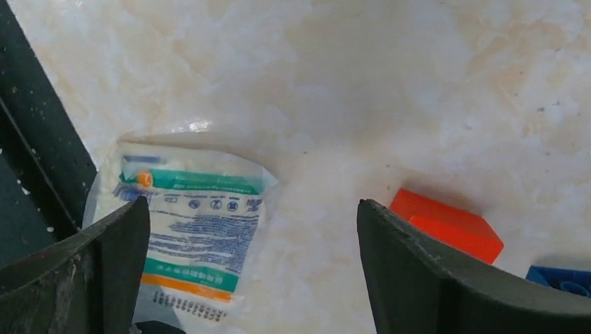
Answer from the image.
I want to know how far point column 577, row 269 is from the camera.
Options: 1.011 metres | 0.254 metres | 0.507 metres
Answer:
0.254 metres
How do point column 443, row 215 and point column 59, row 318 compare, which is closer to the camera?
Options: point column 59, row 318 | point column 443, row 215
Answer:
point column 59, row 318
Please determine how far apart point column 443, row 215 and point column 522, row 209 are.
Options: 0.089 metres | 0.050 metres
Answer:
0.050 metres
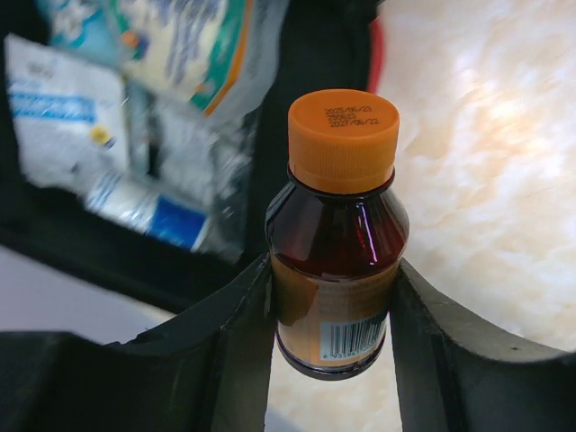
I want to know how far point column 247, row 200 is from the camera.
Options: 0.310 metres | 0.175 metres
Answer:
0.310 metres
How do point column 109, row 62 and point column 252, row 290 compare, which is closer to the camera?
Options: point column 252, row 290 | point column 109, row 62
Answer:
point column 252, row 290
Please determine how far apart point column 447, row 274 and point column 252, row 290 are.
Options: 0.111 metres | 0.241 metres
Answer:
0.241 metres
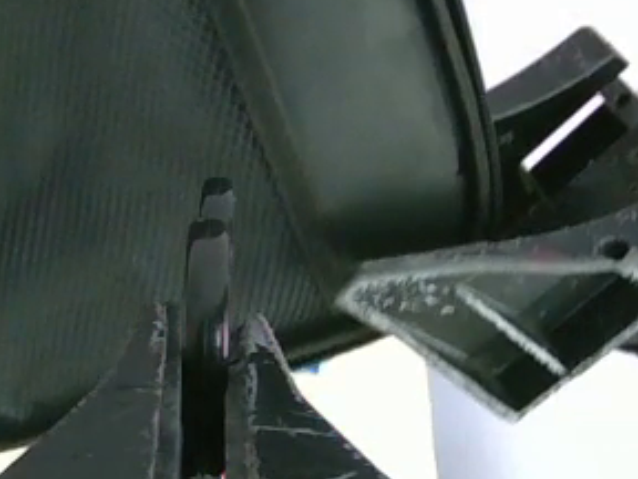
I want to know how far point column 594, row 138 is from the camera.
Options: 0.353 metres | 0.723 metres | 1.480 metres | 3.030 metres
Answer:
0.353 metres
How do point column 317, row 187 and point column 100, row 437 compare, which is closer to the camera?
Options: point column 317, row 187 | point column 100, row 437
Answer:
point column 100, row 437
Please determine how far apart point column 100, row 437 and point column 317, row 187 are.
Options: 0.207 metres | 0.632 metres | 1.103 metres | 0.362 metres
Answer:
0.207 metres
